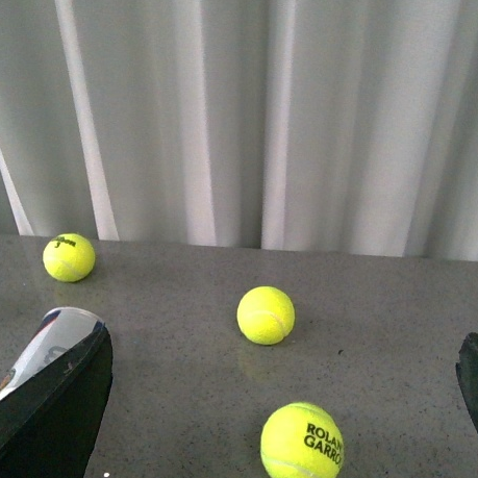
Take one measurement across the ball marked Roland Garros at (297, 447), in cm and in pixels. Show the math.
Real size ~ 6.4 cm
Edge pixels: (260, 447), (344, 447)
Apparent size = 344 - 260 = 84 px
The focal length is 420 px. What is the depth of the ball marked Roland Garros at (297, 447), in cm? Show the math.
Depth = focal length * real size / apparent size = 420 * 6.4 / 84 = 32.0 cm
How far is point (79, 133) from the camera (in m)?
0.622
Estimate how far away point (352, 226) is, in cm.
68.2
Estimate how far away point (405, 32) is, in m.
0.513
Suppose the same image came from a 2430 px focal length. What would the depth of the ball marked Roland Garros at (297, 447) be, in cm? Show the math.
Depth = focal length * real size / apparent size = 2430 * 6.4 / 84 = 185.1 cm
